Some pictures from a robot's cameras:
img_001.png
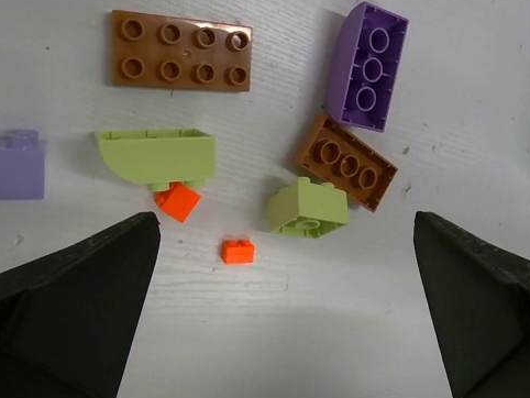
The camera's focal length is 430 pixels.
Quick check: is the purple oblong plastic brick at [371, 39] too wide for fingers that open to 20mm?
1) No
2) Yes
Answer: 2
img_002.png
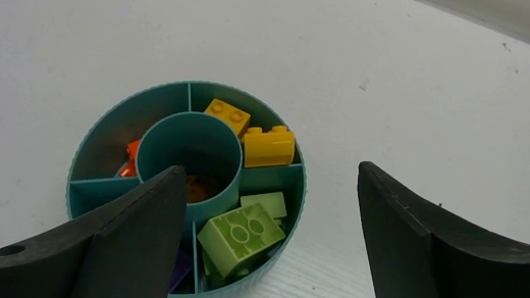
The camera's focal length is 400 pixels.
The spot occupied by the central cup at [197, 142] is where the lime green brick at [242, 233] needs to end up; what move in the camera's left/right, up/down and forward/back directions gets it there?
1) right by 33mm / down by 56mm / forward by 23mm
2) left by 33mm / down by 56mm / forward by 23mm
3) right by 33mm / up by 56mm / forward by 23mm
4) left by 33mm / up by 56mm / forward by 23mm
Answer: 4
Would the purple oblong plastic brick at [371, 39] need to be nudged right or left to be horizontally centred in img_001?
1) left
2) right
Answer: 1
